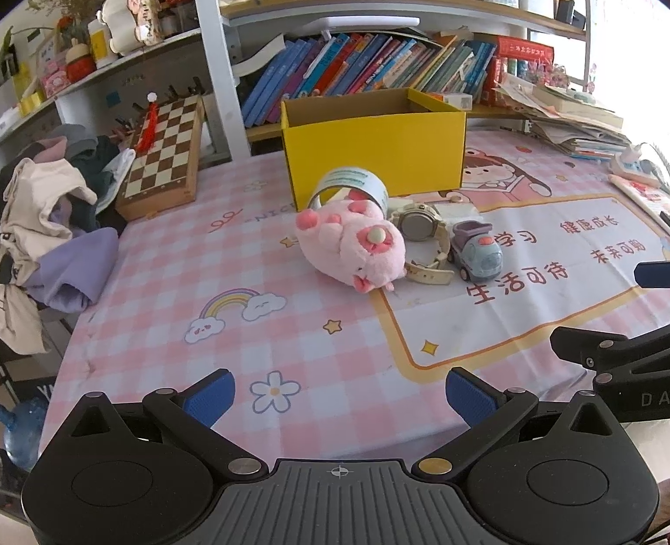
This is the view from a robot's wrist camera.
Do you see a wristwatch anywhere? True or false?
true
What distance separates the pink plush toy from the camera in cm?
26 centimeters
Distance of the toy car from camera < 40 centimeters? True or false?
true
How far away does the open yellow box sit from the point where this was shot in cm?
39 centimeters
